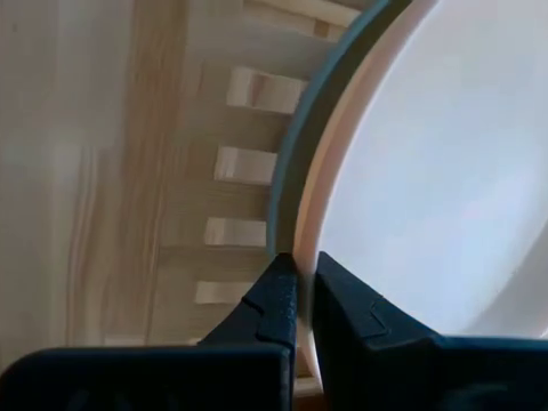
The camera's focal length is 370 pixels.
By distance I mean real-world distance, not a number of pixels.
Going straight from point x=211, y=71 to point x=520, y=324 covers 182 mm.
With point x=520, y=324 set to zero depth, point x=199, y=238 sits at -39 mm.
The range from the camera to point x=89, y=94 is 259 mm.
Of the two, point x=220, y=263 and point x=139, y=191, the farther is point x=139, y=191.
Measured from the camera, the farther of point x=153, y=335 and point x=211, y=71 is point x=153, y=335.
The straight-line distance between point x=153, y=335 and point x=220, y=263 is 41 mm.
